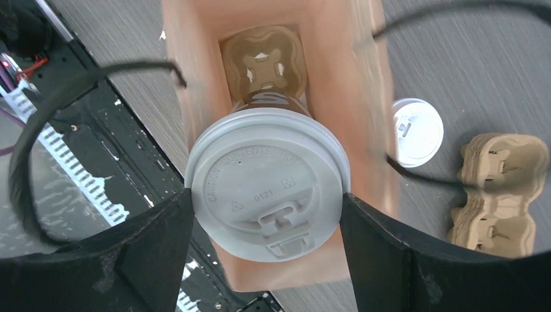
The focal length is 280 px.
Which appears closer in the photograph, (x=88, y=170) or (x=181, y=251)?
(x=181, y=251)

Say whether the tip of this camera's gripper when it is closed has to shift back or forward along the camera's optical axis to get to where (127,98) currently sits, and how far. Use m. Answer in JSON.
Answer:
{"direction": "forward", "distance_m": 0.261}

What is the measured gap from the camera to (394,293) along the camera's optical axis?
0.256 feet

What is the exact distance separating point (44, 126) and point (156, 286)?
43.3 cm

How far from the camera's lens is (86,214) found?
42.2cm

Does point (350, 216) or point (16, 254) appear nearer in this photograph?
point (350, 216)

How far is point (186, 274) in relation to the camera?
0.449 m

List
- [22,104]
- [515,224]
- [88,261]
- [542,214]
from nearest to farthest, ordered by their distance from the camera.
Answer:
[88,261]
[22,104]
[515,224]
[542,214]

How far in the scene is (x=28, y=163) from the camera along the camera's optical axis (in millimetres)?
405

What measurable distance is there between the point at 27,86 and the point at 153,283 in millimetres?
449

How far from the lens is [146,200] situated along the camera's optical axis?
430mm

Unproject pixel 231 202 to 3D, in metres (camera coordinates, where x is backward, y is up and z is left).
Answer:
(-0.143, -0.022, 0.021)

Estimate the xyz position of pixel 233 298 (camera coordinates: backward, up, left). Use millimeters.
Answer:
(-465, -231, 64)

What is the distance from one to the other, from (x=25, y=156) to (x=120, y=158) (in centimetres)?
13.2

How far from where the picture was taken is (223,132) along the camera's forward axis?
13.2cm

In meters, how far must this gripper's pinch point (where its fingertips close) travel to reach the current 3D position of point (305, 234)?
0.030

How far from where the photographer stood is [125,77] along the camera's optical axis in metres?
0.407

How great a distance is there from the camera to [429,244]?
7.5 cm

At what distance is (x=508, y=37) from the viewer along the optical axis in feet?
1.492

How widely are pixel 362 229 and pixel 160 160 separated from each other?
381 mm

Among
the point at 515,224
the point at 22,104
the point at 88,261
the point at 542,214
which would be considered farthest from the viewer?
the point at 542,214

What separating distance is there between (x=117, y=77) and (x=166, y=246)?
0.387m

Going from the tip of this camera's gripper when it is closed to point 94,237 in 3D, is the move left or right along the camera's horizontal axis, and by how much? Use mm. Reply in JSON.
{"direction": "left", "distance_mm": 50}

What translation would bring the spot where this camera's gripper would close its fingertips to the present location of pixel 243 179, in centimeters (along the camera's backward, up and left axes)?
(1.2, 0.9, 1.1)

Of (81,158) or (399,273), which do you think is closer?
(399,273)

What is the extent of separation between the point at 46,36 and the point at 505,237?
0.738 m

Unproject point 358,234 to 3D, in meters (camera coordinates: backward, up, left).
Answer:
(-0.108, -0.029, -0.033)
